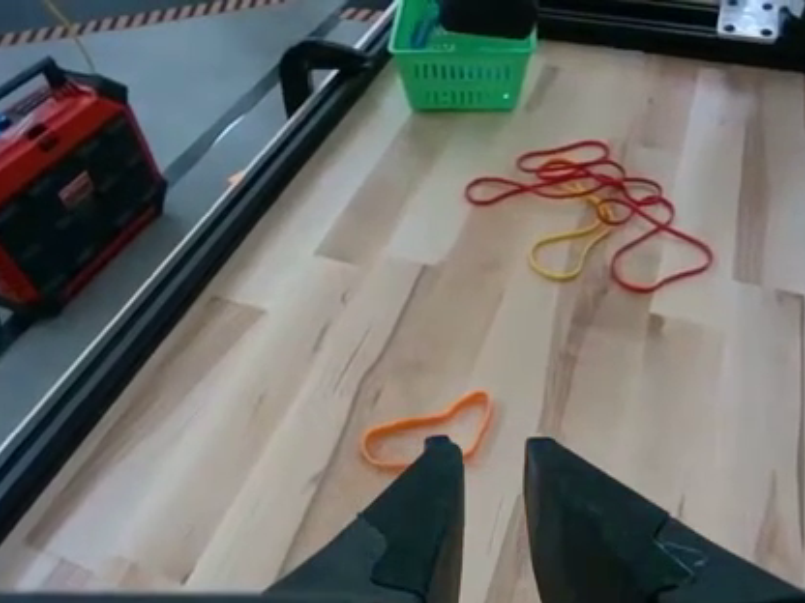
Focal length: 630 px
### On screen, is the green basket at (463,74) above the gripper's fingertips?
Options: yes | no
yes

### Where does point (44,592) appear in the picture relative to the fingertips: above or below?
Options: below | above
below

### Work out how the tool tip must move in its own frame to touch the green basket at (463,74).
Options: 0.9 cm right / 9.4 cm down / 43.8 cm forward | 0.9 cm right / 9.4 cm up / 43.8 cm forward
0.9 cm right / 9.4 cm up / 43.8 cm forward

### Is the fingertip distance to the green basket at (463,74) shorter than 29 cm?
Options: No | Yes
No

